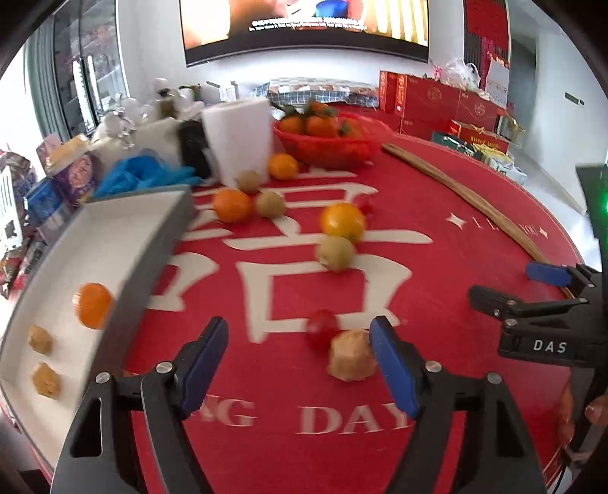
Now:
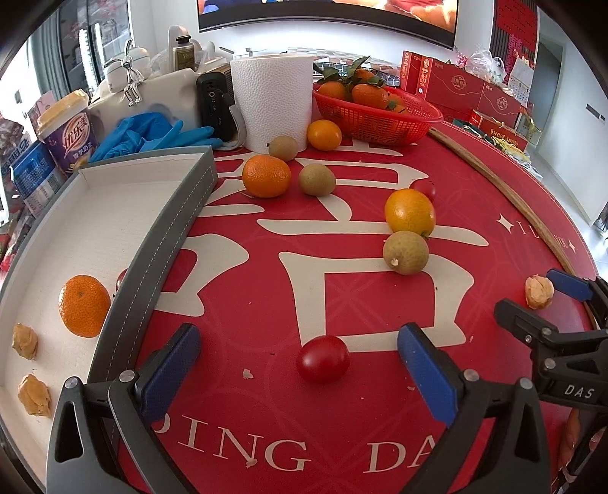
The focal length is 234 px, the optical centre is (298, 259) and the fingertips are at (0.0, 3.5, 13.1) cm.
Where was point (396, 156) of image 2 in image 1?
[349, 177]
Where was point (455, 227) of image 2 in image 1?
[396, 229]
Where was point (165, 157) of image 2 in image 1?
[153, 195]
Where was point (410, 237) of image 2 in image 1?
[334, 241]
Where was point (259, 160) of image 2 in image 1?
[224, 194]
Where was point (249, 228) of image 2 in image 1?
[217, 246]
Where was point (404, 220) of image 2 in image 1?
[337, 229]
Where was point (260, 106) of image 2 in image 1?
[228, 148]
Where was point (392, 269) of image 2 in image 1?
[328, 269]
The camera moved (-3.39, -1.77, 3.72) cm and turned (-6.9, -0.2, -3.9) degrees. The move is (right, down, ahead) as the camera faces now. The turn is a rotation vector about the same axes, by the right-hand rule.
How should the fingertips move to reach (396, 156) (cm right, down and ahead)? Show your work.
Match in image 1: (349, 177)
Lens distortion: too large to triangulate
Depth by eye ≈ 21.6 cm
Right of the camera ≈ 10.5 cm
Down from the camera ≈ -10.9 cm
From the fingertips = (right, down, depth) − fingertips = (10.5, -10.9, 21.6) − (0.0, 3.5, 13.1) = (10.5, -14.4, 8.5) cm
If I closed now, would that point be between the fingertips? no
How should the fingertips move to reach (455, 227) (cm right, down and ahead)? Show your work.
Match in image 1: (396, 229)
Lens distortion: too large to triangulate
Depth by eye ≈ 15.7 cm
Right of the camera ≈ 12.7 cm
Down from the camera ≈ -2.6 cm
From the fingertips = (right, down, depth) − fingertips = (12.7, -2.6, 15.7) − (0.0, 3.5, 13.1) = (12.7, -6.1, 2.6) cm
If I closed now, would that point be between the fingertips? no
